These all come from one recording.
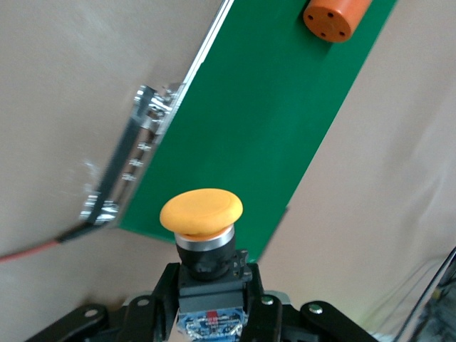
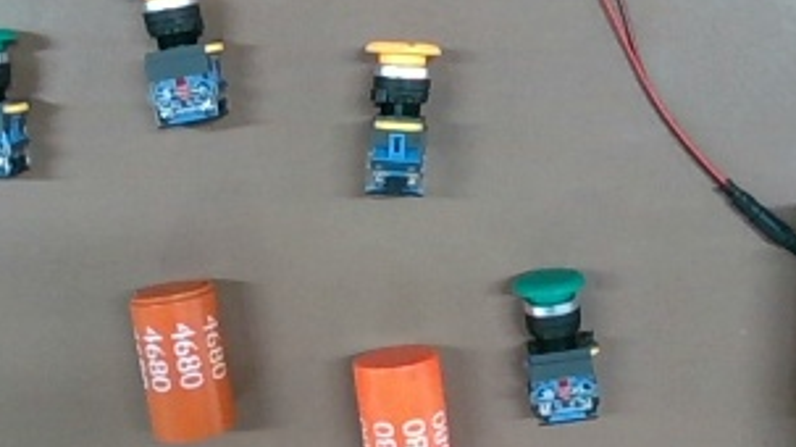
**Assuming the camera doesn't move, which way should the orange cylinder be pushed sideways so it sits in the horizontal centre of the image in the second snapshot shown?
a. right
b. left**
a

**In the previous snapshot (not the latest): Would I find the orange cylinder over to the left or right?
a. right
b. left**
a

